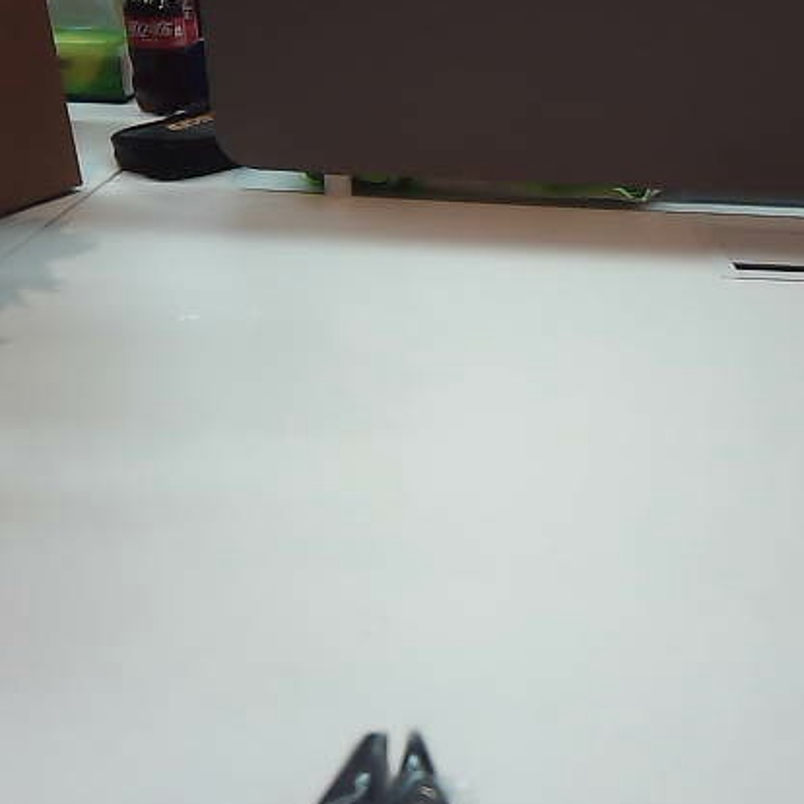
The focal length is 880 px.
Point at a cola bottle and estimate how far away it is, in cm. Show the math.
Pixel: (156, 20)
Edges: (126, 34), (188, 26)
Span in the image = √((188 - 126)² + (34 - 26)²) = 63 px
Actual span ≈ 7.0 cm
Distance = focal length × actual span / span in the image = 880 × 7.0 / 63 = 97.8 cm
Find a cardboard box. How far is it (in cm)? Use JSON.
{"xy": [4, 107], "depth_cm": 65.7}
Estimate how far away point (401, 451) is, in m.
0.430
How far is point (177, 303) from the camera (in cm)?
56.7
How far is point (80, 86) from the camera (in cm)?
103.5
